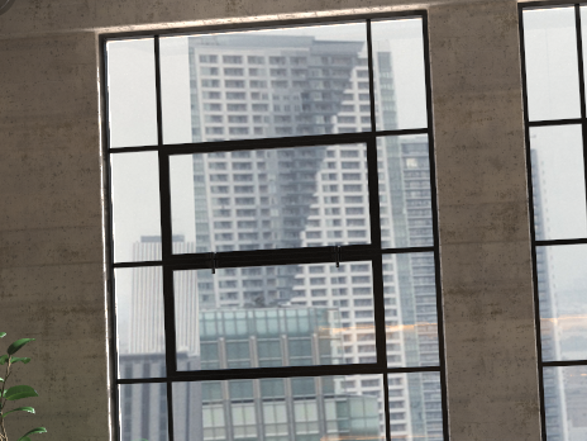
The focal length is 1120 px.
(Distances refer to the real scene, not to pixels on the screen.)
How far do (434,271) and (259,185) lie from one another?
103 centimetres

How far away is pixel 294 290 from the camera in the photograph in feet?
19.5

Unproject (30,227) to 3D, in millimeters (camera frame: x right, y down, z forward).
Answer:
(-1415, 39, 6056)

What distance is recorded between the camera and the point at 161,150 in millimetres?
6088

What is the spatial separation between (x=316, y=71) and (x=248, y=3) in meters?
0.51

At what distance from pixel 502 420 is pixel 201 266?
1767 mm

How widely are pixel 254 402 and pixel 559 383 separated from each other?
1.59 meters

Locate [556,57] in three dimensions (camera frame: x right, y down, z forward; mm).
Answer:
(1371, -846, 5917)

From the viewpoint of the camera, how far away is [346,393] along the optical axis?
5.85 m

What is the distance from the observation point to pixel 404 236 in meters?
5.90

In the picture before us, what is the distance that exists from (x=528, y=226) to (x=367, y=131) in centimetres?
98

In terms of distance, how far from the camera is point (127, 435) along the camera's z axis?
5.95 meters

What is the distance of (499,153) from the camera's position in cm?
582

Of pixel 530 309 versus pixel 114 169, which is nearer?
pixel 530 309

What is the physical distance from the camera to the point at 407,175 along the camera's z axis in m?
5.94

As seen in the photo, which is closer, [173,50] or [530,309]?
[530,309]

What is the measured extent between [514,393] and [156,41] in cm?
267

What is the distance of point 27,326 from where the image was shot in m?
6.00

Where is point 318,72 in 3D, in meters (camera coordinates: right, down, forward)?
(0.13, -0.78, 6.05)

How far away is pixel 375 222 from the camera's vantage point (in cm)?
592
